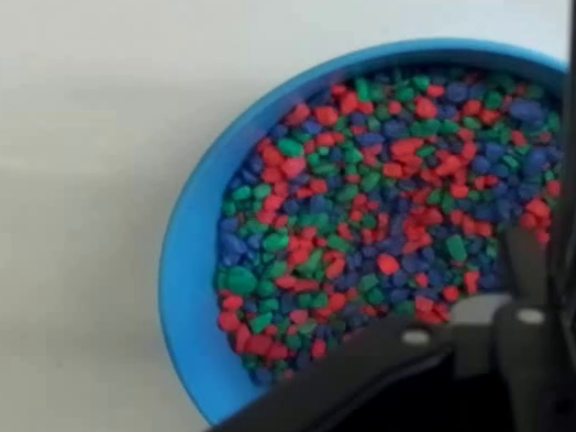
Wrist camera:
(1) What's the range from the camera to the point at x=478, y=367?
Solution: Around 120 mm.
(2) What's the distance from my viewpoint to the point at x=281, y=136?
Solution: Around 254 mm.
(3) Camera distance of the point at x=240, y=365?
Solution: Around 291 mm.
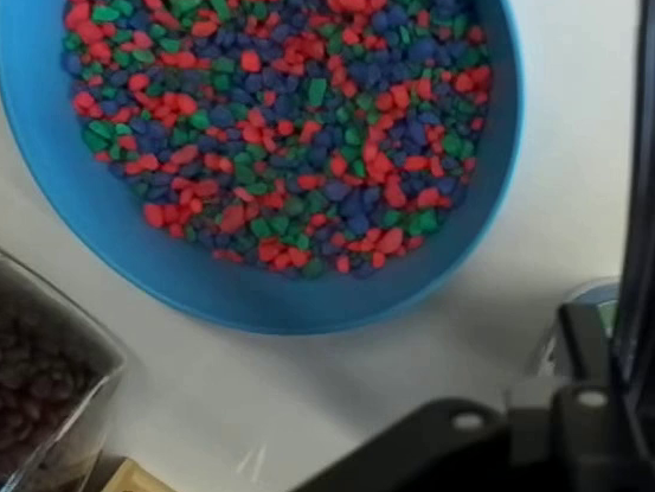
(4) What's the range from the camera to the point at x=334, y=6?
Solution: Around 306 mm.
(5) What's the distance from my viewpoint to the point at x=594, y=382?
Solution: Around 128 mm.
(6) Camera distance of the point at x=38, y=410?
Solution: Around 333 mm.
